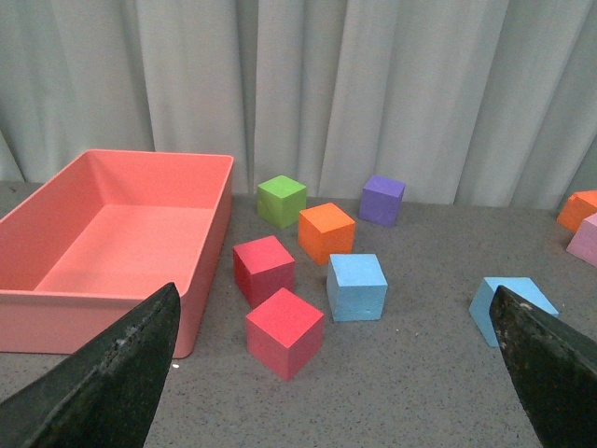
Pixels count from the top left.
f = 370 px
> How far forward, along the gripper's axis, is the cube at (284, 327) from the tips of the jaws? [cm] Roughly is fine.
20 cm.
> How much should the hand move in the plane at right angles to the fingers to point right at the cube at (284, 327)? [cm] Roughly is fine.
Left 2 cm, down 21 cm.
